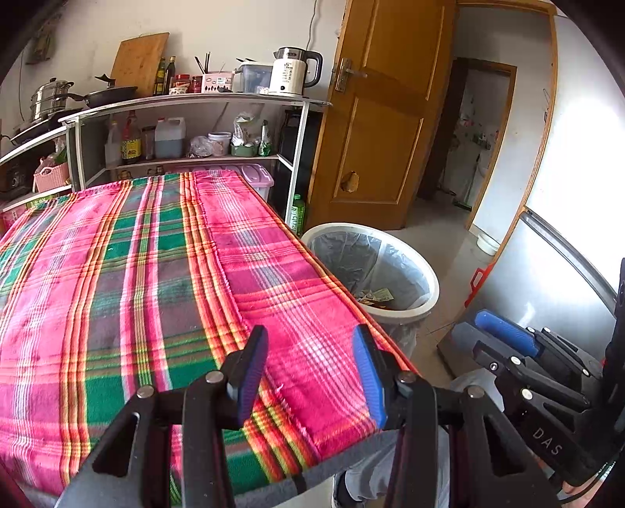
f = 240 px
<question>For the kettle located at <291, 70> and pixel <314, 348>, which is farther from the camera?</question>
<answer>the kettle located at <291, 70></answer>
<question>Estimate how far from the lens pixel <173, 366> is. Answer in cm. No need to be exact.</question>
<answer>~14 cm</answer>
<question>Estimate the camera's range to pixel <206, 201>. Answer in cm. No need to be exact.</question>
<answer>~36 cm</answer>
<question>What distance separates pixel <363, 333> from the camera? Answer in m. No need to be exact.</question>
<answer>~0.11 m</answer>
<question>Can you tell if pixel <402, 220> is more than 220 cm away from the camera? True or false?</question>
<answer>false</answer>
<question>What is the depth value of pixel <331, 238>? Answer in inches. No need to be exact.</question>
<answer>~18 in</answer>
